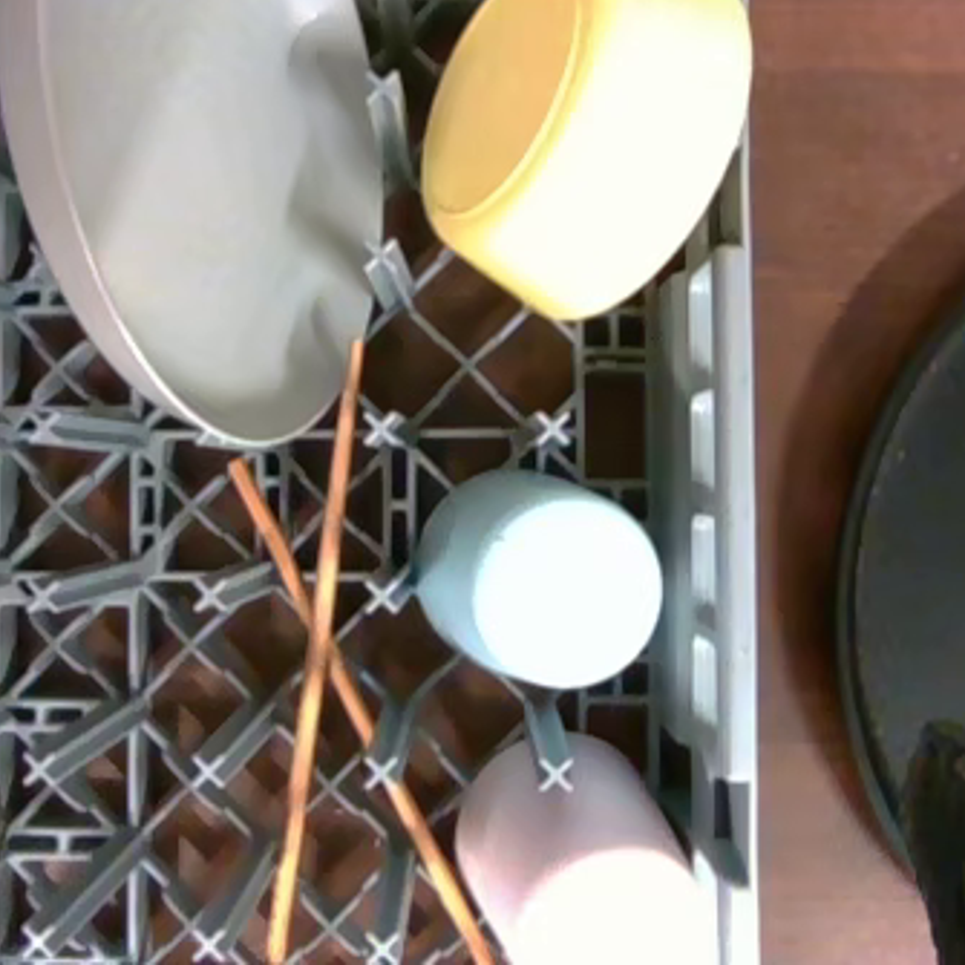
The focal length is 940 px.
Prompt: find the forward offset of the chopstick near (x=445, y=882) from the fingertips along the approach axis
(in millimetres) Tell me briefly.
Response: Looks like 165 mm.

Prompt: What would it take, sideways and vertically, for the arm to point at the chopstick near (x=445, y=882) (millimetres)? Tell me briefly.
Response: Roughly 4 mm to the left and 220 mm down.

